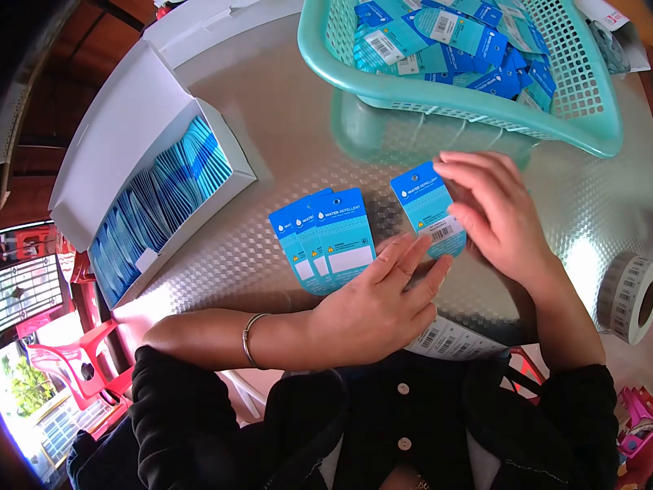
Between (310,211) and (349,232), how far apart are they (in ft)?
0.14

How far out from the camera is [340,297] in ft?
0.66

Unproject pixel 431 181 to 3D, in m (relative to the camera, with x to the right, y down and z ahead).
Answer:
(0.098, -0.061, 0.218)

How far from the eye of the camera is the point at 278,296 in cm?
25.6

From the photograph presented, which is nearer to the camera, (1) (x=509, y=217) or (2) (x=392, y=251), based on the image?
(1) (x=509, y=217)

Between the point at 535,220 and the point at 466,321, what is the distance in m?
0.13

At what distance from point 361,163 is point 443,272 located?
184 mm

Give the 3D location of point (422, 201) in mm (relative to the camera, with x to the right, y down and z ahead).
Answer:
(90, -42, 222)

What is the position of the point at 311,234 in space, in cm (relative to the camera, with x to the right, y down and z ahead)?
(-1.4, -0.9, 23.4)

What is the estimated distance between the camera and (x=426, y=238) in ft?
0.72

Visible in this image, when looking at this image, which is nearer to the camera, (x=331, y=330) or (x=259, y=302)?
(x=331, y=330)

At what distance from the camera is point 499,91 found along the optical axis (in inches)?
6.35

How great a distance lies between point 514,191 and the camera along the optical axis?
15.7 cm

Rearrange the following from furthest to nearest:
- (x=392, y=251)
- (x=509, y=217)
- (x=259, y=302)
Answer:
(x=259, y=302) > (x=392, y=251) > (x=509, y=217)

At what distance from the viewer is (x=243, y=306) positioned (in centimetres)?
26.2

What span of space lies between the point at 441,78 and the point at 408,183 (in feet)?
0.36

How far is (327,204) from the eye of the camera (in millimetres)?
229

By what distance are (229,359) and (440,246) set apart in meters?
0.23

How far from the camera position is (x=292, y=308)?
255 millimetres

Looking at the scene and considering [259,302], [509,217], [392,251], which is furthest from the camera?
[259,302]

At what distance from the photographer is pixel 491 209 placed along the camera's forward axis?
16.4 cm

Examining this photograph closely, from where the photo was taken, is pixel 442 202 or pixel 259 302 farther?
pixel 259 302

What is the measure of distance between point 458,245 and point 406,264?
61mm
